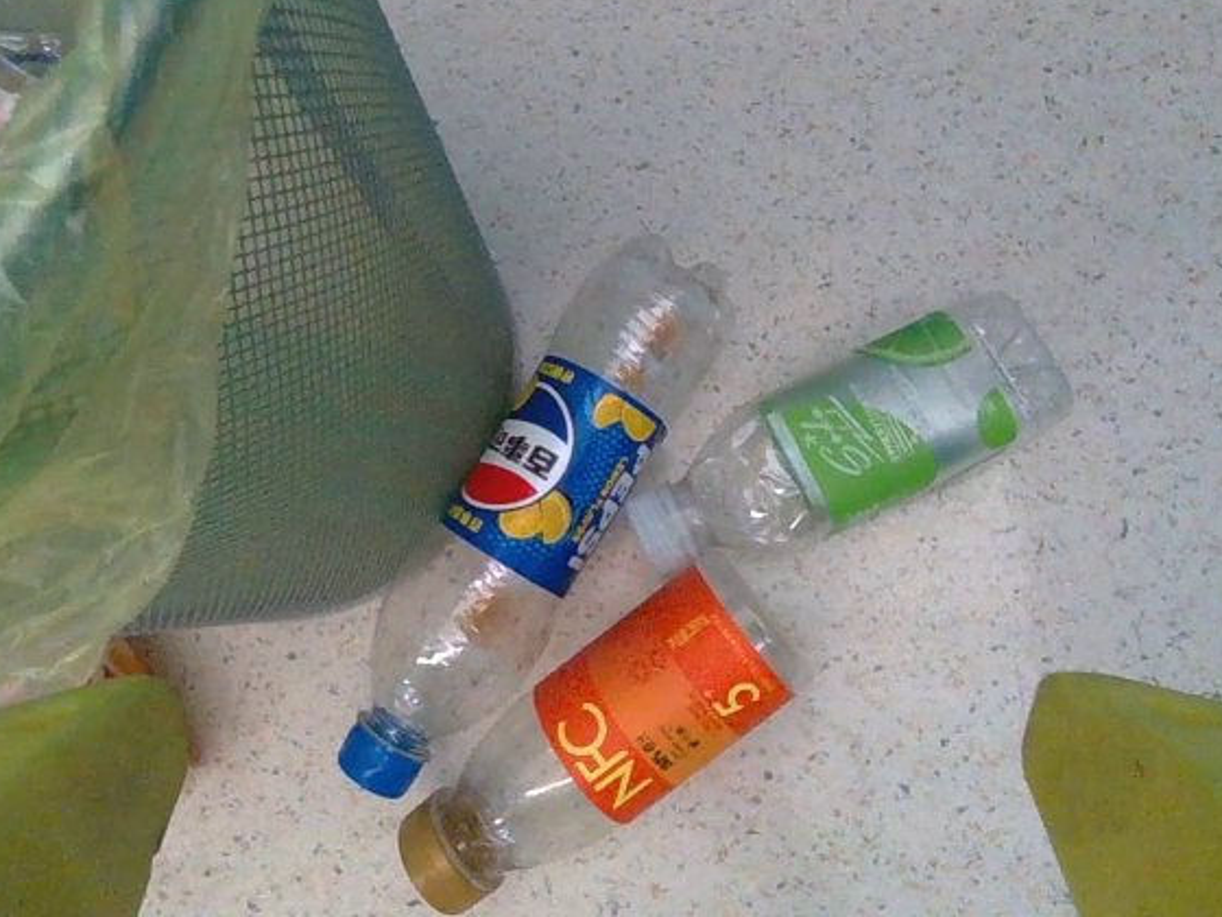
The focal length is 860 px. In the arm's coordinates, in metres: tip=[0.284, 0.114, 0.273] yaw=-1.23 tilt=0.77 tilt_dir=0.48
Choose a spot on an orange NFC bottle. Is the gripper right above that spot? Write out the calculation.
Orange NFC bottle: at (651, 723)
Going straight down, the gripper lands at: (684, 685)
Gap right in the picture: about -0.011 m
Gap up in the picture: about -0.012 m
Picture right, in the arm's axes = (cos(yaw), sin(yaw)) = (cos(-1.23), sin(-1.23)) = (0.334, -0.942)
Picture up, in the arm's axes = (-sin(yaw), cos(yaw)) = (0.942, 0.334)
Move = gap right * picture right + gap up * picture up = -0.011 * (0.334, -0.942) + (-0.012) * (0.942, 0.334) = (-0.015, 0.006) m
Goal = tip + move = (0.284, 0.114) + (-0.015, 0.006) = (0.269, 0.120) m
Length of the move = sqrt((-0.015)^2 + 0.006^2) = 0.016 m
Lined up (within 0.02 m)? 0.016 < 0.02, so yes
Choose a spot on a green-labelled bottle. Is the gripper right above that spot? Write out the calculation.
Green-labelled bottle: at (891, 418)
Going straight down, the gripper lands at: (684, 685)
Gap right in the picture: about 0.076 m
Gap up in the picture: about 0.088 m
Picture right, in the arm's axes = (cos(yaw), sin(yaw)) = (cos(-1.23), sin(-1.23)) = (0.334, -0.942)
Picture up, in the arm's axes = (-sin(yaw), cos(yaw)) = (0.942, 0.334)
Move = gap right * picture right + gap up * picture up = 0.076 * (0.334, -0.942) + 0.088 * (0.942, 0.334) = (0.108, -0.042) m
Goal = tip + move = (0.284, 0.114) + (0.108, -0.042) = (0.392, 0.072) m
Length of the move = sqrt(0.108^2 + (-0.042)^2) = 0.116 m
Lined up (within 0.02 m)? 0.116 >= 0.02, so no
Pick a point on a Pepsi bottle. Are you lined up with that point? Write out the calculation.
Pepsi bottle: at (553, 470)
Going straight down, the gripper lands at: (684, 685)
Gap right in the picture: about -0.044 m
Gap up in the picture: about 0.074 m
Picture right, in the arm's axes = (cos(yaw), sin(yaw)) = (cos(-1.23), sin(-1.23)) = (0.334, -0.942)
Picture up, in the arm's axes = (-sin(yaw), cos(yaw)) = (0.942, 0.334)
Move = gap right * picture right + gap up * picture up = -0.044 * (0.334, -0.942) + 0.074 * (0.942, 0.334) = (0.055, 0.066) m
Goal = tip + move = (0.284, 0.114) + (0.055, 0.066) = (0.339, 0.180) m
Length of the move = sqrt(0.055^2 + 0.066^2) = 0.086 m
Lined up (within 0.02 m)? 0.086 >= 0.02, so no
